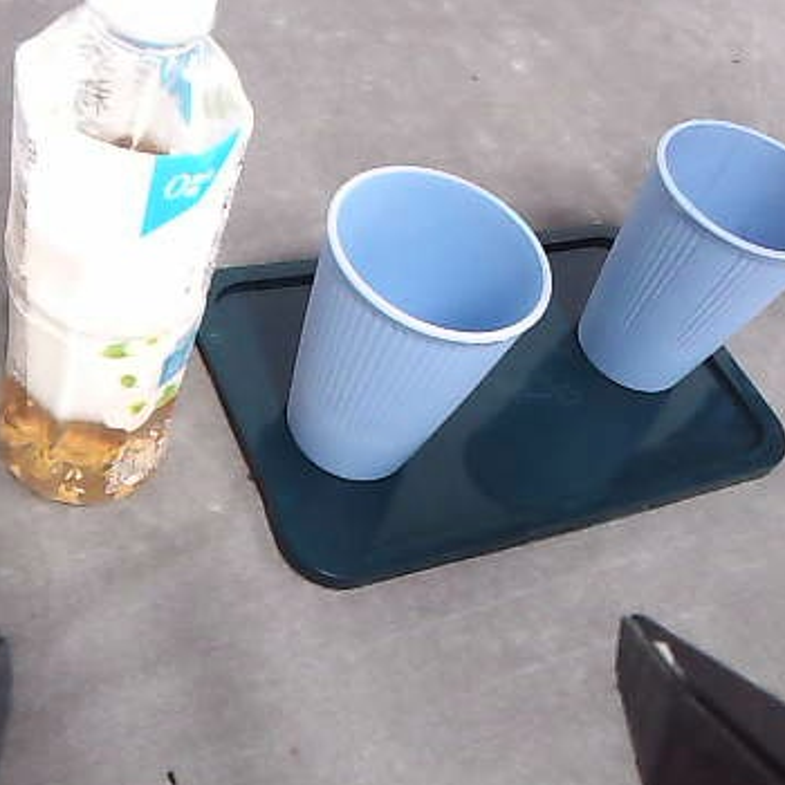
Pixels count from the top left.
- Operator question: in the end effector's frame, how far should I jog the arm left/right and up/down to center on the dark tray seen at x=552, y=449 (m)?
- Move the gripper 0.104 m to the right and 0.106 m down.
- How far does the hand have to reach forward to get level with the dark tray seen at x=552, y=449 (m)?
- About 0.314 m along the axis.
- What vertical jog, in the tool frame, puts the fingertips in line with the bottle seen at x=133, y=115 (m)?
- The up/down move of the end effector in its own frame that lines it up with the bottle seen at x=133, y=115 is 0.051 m up.
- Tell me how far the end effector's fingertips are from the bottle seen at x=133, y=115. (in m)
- My estimate: 0.171 m.
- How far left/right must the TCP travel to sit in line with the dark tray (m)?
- It comes to 0.104 m to the right.
